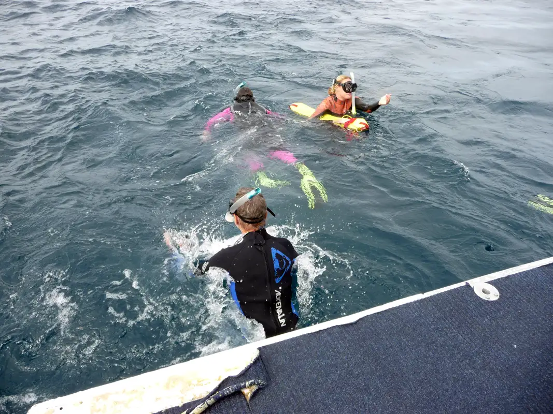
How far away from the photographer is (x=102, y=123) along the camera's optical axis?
743 centimetres

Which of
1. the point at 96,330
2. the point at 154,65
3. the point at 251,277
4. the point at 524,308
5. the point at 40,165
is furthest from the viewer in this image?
the point at 154,65

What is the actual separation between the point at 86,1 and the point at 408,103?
1847cm

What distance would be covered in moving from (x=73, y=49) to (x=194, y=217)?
1069cm

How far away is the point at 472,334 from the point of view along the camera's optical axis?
7.14 feet

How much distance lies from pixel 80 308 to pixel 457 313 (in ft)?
11.4

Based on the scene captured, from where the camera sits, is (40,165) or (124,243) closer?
(124,243)

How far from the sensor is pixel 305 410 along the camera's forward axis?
1783mm

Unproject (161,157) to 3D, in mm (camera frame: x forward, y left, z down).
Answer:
(6309, 2066, -893)

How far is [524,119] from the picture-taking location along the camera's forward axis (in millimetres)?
8438

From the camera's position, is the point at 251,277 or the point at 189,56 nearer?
the point at 251,277

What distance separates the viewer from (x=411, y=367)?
1.99m

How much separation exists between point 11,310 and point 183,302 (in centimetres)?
175

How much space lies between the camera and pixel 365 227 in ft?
15.6

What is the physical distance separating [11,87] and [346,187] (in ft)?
30.5

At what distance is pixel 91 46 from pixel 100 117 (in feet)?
21.5

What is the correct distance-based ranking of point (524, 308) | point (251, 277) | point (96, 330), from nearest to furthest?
point (524, 308) → point (251, 277) → point (96, 330)

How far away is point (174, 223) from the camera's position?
15.7 feet

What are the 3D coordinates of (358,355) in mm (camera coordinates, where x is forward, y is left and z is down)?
(2031, -478, 865)

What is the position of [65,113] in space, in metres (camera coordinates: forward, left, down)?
(7.87, 4.76, -2.12)

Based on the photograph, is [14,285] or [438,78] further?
[438,78]

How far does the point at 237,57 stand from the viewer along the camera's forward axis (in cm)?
1194

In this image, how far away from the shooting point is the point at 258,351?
2002mm
